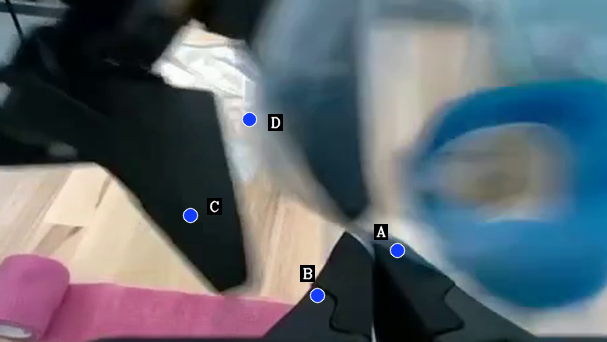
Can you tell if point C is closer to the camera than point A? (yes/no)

No

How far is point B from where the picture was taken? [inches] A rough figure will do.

3 inches

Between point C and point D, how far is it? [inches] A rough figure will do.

14 inches

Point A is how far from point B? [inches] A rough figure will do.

1 inch

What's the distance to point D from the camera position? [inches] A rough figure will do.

18 inches

